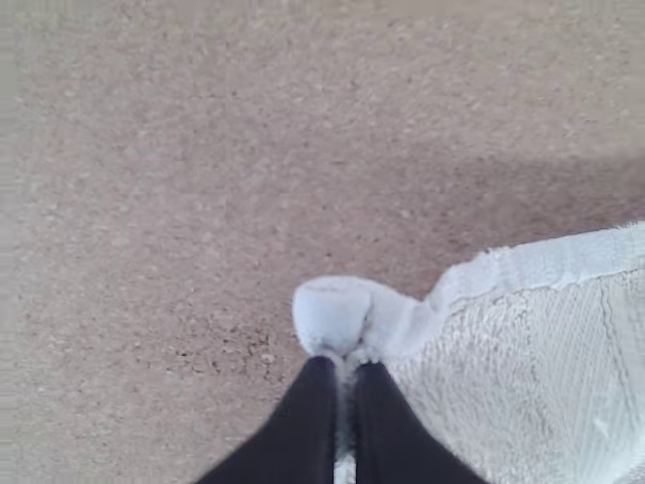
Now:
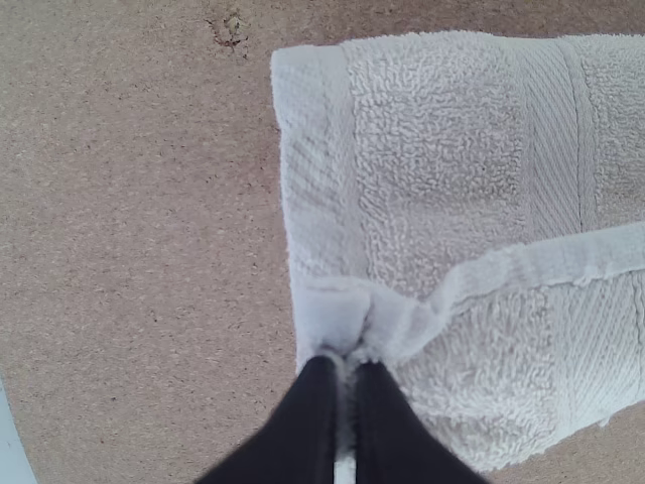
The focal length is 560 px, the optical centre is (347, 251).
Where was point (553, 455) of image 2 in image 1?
out of view
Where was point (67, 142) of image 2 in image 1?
out of view
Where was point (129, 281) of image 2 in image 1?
out of view
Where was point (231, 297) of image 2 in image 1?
out of view
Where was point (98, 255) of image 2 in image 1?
out of view
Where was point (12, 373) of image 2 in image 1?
out of view
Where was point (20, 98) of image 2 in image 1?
out of view
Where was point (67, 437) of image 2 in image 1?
out of view
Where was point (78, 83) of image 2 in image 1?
out of view
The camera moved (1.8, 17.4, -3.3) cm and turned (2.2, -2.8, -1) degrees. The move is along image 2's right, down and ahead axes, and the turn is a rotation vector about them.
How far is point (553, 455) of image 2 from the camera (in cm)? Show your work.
Same point in image 1: out of view, so can't triangulate
Estimated depth ≈ 19.6 cm
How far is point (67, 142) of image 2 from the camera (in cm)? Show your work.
Same point in image 1: out of view, so can't triangulate
Estimated depth ≈ 17.8 cm
